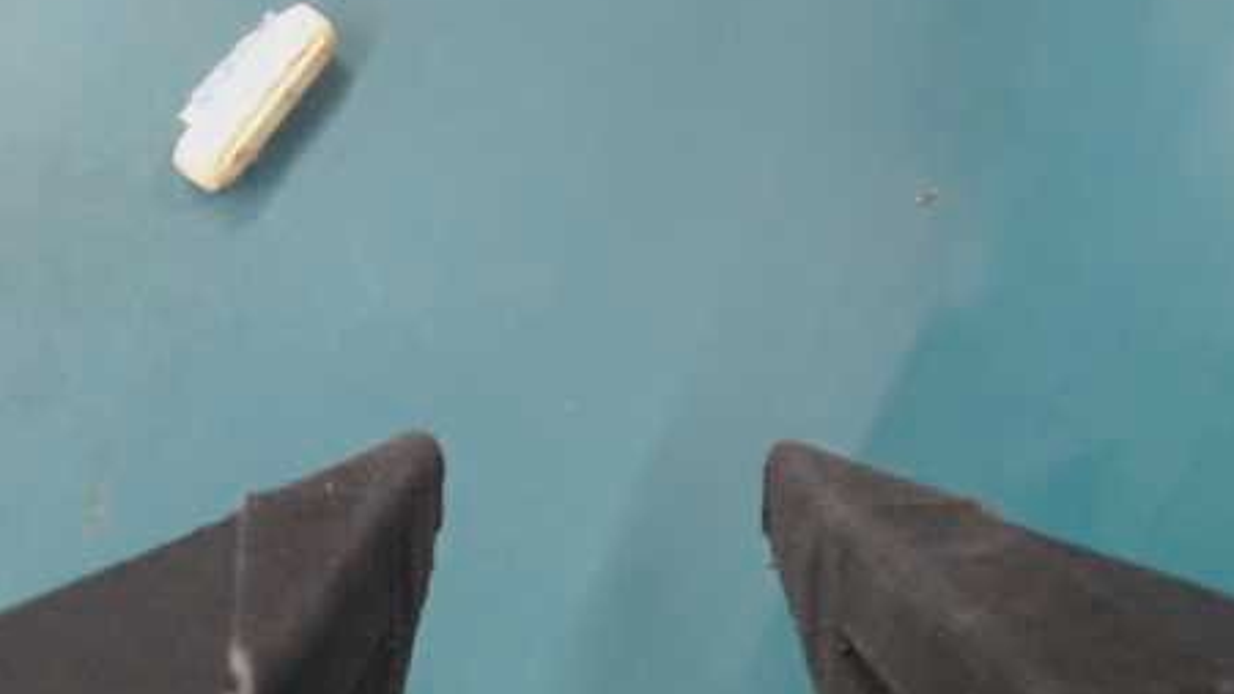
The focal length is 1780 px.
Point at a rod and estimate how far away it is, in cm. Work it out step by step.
Location: (256, 97)
Edges: (184, 176), (316, 11)
Span in the image = sqrt((316 - 184)^2 + (176 - 11)^2) = 211 px
Real span ≈ 2.6 cm
Distance from the camera = focal length * real span / span in the image = 1780 * 2.6 / 211 = 21.9 cm
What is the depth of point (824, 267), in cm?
22.0
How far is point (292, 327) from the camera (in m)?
0.21
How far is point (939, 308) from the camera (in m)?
0.22
